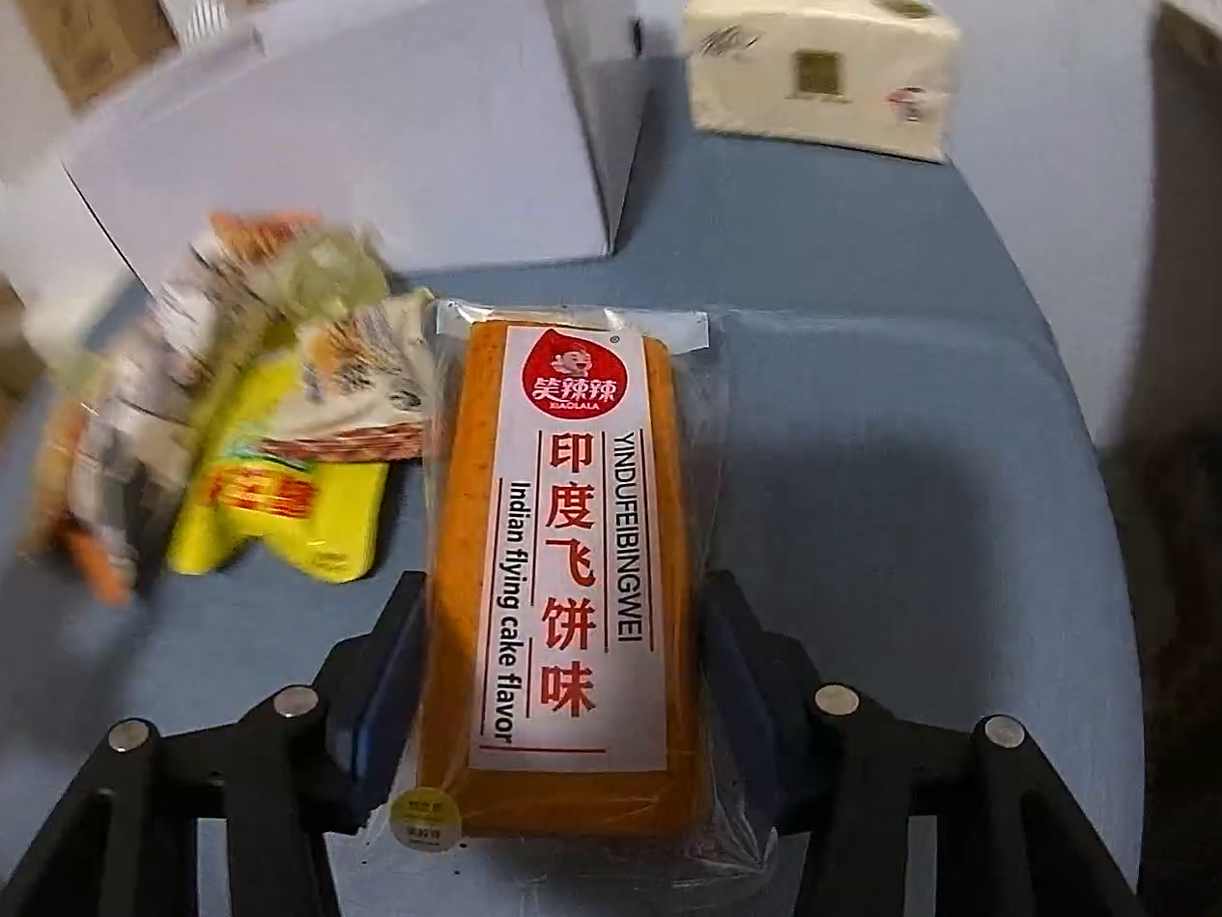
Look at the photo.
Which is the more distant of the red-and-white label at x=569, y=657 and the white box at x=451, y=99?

The white box

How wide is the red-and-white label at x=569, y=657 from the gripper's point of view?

3.3 centimeters

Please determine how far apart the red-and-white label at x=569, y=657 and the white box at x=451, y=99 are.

17.9 centimeters

